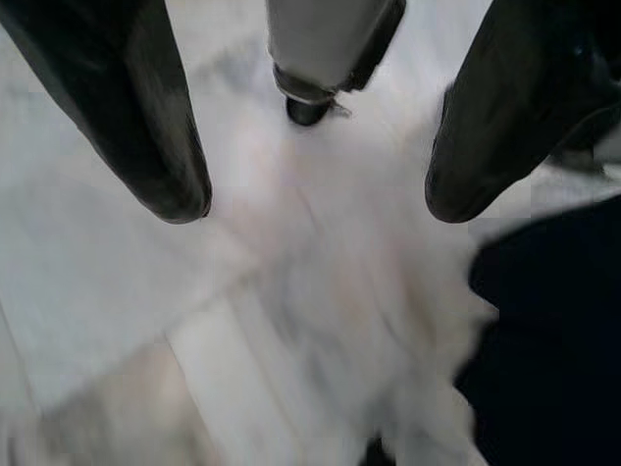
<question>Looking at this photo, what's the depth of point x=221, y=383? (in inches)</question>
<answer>24.3 in</answer>
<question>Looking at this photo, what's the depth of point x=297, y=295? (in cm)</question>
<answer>62.2 cm</answer>
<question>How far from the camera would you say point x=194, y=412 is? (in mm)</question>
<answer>615 mm</answer>
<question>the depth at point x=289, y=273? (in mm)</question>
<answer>622 mm</answer>
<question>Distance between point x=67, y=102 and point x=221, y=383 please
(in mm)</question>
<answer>623 mm</answer>
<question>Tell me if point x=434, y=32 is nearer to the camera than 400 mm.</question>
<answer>No</answer>
